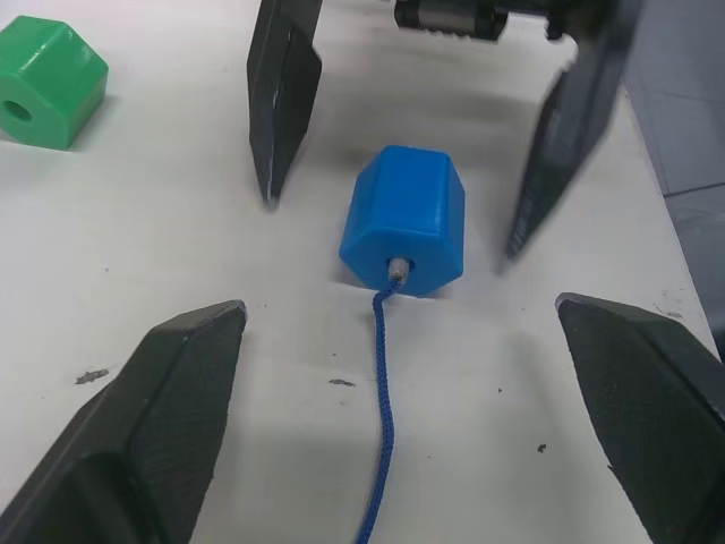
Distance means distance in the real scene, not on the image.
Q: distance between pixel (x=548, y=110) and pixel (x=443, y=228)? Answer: 0.047 metres
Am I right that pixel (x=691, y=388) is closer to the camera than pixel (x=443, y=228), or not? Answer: yep
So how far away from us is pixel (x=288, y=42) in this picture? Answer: 0.127 metres
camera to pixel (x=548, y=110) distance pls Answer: 0.118 metres
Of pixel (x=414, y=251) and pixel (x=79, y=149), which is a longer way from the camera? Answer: pixel (x=79, y=149)
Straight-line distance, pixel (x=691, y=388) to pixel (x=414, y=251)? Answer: 0.061 metres
